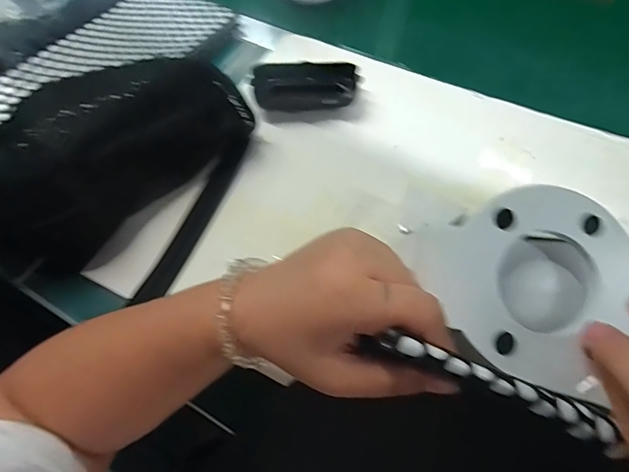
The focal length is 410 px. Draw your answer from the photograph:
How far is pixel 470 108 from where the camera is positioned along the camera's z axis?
1.357ft

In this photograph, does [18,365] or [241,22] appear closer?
[18,365]

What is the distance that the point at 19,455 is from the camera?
0.22 metres

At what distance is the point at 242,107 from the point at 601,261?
0.30 m

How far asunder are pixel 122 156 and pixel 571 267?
32.9 centimetres

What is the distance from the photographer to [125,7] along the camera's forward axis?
0.46m

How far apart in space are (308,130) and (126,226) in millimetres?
191

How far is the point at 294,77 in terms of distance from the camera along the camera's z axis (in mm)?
411

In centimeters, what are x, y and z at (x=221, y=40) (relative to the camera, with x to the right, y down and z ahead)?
(-10.7, -22.5, 45.6)

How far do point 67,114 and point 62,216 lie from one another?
0.275 ft

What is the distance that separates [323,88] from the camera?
1.351 ft

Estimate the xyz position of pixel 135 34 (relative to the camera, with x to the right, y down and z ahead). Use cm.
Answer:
(-20.4, -23.0, 45.1)

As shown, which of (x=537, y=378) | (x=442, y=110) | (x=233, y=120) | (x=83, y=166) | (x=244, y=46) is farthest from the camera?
(x=244, y=46)

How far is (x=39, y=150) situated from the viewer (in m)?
0.31

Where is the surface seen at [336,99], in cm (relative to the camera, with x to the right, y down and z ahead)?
(2.2, -14.0, 41.1)

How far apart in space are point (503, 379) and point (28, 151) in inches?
13.79

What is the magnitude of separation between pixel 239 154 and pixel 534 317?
0.919ft

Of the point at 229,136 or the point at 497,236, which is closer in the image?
the point at 497,236

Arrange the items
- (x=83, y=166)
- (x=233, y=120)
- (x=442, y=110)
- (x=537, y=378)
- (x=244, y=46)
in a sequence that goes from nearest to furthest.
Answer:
1. (x=537, y=378)
2. (x=83, y=166)
3. (x=233, y=120)
4. (x=442, y=110)
5. (x=244, y=46)

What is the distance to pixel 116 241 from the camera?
34.5cm

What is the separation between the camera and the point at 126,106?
333 mm

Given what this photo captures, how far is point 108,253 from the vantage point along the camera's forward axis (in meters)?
0.34

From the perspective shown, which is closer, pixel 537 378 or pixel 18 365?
pixel 537 378
